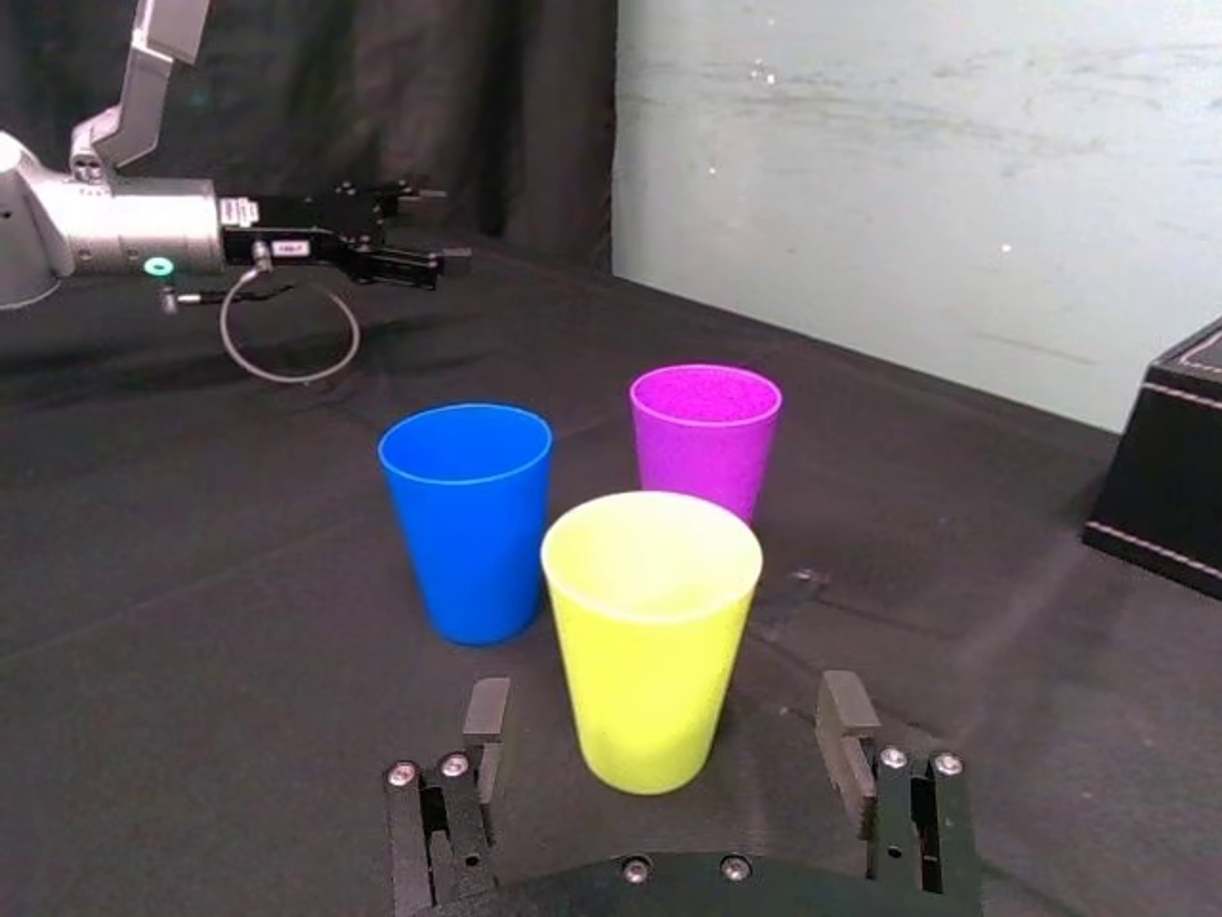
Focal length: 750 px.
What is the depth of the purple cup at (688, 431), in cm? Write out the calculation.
Actual size ≈ 5.9 cm
Opposite edges: (633, 418), (770, 452)
Size in the image = √((770 - 633)² + (452 - 418)²) = 141 px
Distance from the camera = focal length × actual size / size in the image = 750 × 5.9 / 141 = 31.4 cm
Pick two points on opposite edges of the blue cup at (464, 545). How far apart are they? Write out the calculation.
Actual size ≈ 9.6 cm
Opposite edges: (464, 404), (464, 644)
Size in the image = 644 - 404 = 240 px
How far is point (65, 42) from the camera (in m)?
0.691
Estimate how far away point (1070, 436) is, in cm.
47.1
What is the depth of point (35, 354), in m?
0.566
